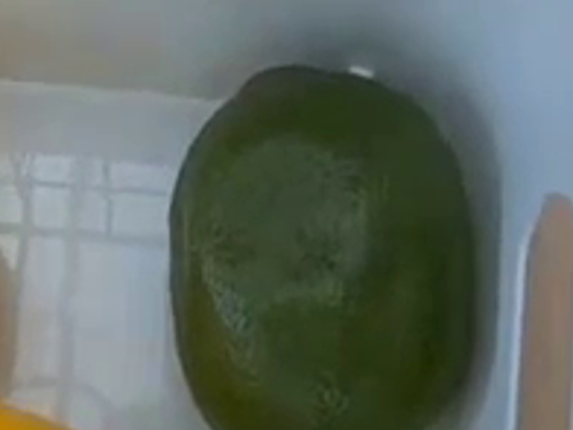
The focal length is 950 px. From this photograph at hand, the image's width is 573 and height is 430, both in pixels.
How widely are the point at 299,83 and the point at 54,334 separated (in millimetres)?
71

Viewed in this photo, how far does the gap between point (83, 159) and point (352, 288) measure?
75mm

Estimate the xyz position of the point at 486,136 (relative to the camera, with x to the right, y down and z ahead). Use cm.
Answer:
(3.1, -1.2, 16.4)

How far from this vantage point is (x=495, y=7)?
0.506ft

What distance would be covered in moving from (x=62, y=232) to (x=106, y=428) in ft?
0.138

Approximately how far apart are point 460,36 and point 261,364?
0.199ft

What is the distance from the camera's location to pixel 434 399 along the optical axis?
157 millimetres

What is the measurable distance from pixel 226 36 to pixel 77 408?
7.8 centimetres

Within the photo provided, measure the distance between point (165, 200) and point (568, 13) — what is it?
0.287 feet

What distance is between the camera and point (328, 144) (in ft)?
0.523

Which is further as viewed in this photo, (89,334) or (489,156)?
(89,334)

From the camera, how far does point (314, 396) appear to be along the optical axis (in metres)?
0.152

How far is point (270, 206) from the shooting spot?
0.510ft

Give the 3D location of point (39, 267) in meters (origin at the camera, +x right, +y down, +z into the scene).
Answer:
(-0.052, 0.011, 0.193)

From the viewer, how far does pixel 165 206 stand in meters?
0.200

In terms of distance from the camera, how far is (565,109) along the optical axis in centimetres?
14.6

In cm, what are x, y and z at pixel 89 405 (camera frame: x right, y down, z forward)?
(-4.0, 3.8, 18.7)

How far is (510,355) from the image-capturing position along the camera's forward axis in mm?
153

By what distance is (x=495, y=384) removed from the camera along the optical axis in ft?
0.508

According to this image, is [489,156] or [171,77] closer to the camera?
[489,156]
